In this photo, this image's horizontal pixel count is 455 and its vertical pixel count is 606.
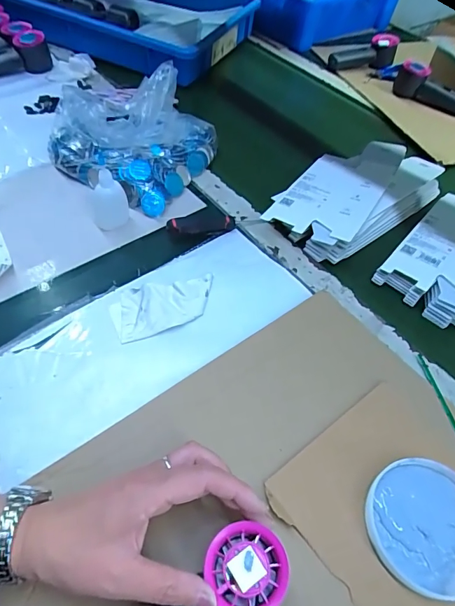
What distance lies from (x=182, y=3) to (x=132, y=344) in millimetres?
1007

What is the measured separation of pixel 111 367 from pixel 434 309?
0.38 meters

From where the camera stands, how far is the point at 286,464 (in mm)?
372

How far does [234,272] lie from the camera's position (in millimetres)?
517

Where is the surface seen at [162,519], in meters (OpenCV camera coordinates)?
(-0.052, 0.172, 0.330)

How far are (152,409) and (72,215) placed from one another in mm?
319

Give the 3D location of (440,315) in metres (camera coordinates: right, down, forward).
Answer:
(0.255, 0.015, 0.495)

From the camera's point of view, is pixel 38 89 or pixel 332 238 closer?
pixel 332 238

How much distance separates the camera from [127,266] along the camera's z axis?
52.4 cm

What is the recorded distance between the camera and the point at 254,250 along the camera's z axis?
1.775ft

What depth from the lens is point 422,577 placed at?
1.060ft

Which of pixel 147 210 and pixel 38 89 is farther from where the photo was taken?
pixel 38 89

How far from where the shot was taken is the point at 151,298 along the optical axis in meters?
0.48

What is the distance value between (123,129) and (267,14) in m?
0.61

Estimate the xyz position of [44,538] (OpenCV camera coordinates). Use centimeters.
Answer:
(-11.9, 15.3, 26.9)

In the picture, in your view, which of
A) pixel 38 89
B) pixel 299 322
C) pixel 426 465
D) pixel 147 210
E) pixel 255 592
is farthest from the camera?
pixel 38 89

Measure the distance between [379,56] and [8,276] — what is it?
0.89 m

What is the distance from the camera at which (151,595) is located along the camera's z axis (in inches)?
10.30

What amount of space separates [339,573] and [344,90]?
2.944ft

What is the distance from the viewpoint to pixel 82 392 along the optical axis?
1.337 feet

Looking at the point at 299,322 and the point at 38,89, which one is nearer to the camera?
the point at 299,322

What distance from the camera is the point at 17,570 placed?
0.864 feet

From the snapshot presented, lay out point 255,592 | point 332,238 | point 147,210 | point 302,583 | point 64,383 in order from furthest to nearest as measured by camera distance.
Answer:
1. point 147,210
2. point 332,238
3. point 64,383
4. point 302,583
5. point 255,592
